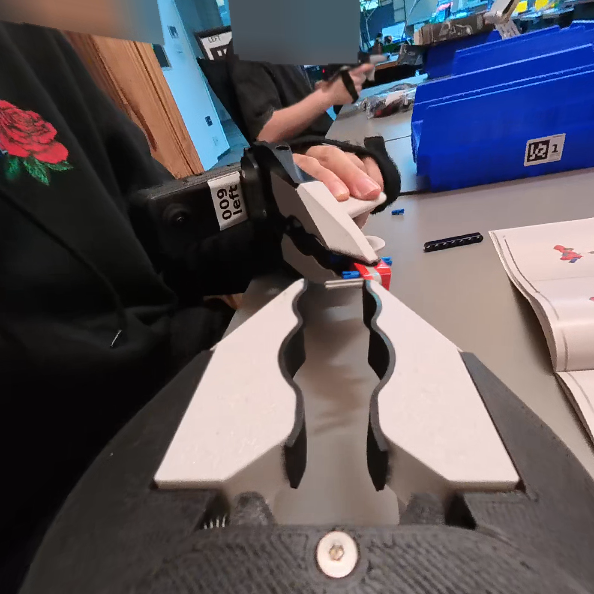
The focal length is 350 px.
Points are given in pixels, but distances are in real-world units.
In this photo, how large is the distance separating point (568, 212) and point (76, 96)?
18.33 inches

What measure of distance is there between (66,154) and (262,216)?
0.17 m

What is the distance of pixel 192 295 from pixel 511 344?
35.3cm

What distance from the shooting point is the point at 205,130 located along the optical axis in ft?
14.98

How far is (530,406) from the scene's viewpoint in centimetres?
17.3

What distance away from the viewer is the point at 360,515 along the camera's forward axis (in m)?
0.16

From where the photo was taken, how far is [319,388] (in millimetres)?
230

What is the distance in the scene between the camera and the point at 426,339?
0.09 meters

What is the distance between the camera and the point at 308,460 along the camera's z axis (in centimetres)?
18.9

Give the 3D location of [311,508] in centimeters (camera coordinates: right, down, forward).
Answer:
(0.8, 10.6, 16.7)

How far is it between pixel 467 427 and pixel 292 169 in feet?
0.58

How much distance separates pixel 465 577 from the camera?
0.141ft

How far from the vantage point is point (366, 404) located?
20.7 centimetres

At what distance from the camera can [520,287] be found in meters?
0.24

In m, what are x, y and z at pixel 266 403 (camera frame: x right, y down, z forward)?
(-0.006, 0.024, 0.078)

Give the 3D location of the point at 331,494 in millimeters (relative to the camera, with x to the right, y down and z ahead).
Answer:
(19, 101, 169)

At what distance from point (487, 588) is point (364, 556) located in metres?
0.02
